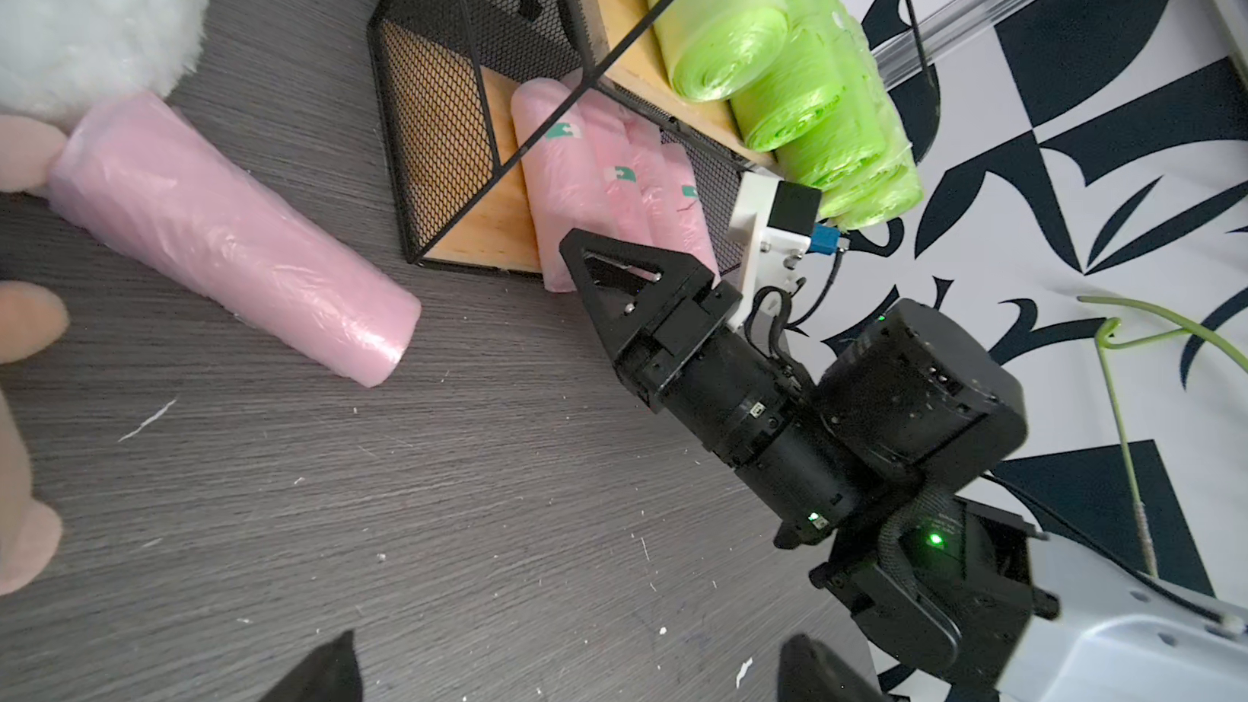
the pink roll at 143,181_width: 4.9 cm
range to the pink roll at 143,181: 18.5 cm
